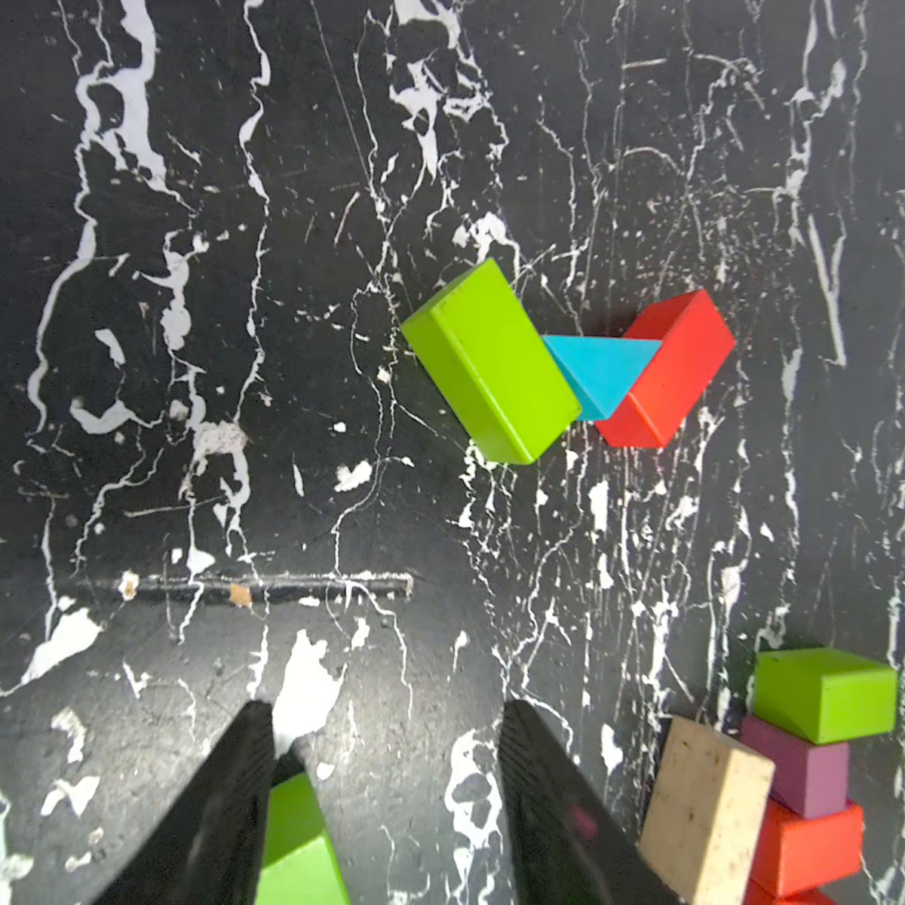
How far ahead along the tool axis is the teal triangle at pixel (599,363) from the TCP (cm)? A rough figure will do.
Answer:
About 11 centimeters
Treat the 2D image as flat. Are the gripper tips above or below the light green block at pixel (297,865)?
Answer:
Above
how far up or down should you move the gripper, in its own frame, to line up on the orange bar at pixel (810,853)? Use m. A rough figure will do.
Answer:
Down 0.16 meters
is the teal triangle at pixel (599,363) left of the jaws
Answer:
No
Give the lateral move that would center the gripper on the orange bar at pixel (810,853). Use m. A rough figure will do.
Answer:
Right 0.18 meters
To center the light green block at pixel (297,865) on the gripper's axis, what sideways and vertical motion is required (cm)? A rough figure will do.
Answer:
Left 3 centimeters, then down 7 centimeters
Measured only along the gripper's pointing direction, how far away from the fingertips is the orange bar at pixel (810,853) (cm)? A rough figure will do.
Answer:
About 6 centimeters
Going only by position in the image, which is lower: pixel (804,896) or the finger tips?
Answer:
Pixel (804,896)
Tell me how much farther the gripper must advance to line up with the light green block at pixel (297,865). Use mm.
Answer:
About 14 millimeters
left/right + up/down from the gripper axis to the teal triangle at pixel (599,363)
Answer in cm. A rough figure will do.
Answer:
Right 7 centimeters, then up 3 centimeters
